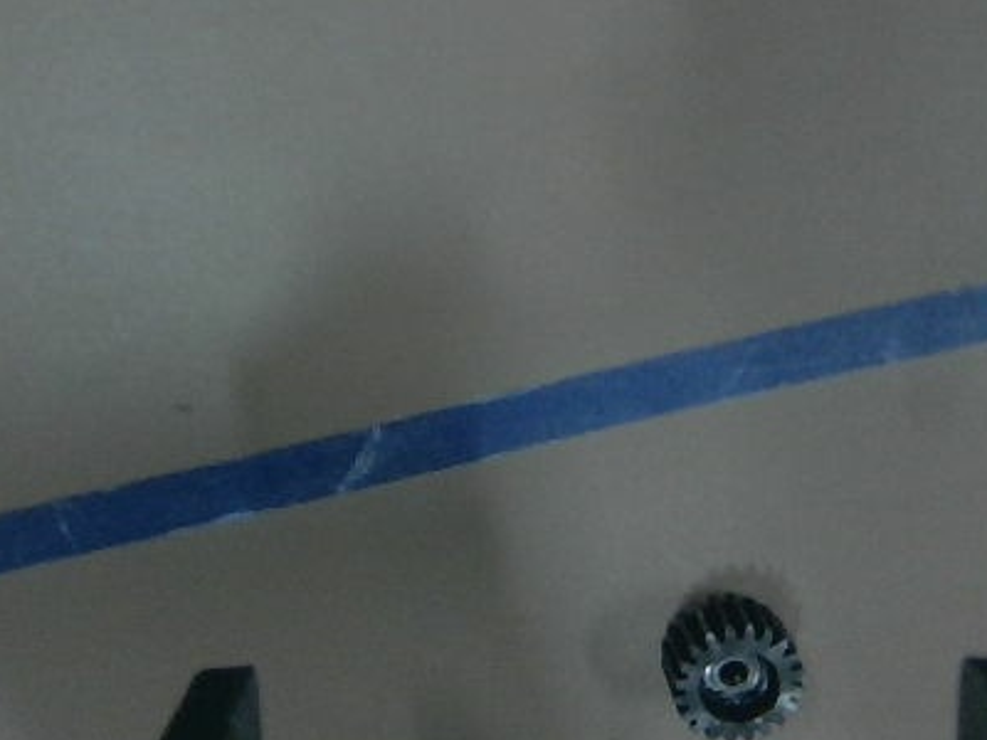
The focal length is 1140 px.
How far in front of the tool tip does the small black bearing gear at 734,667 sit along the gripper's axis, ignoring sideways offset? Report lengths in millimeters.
About 29 millimeters, forward only.
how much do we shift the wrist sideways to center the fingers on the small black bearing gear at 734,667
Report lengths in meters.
It comes to 0.024 meters to the right.
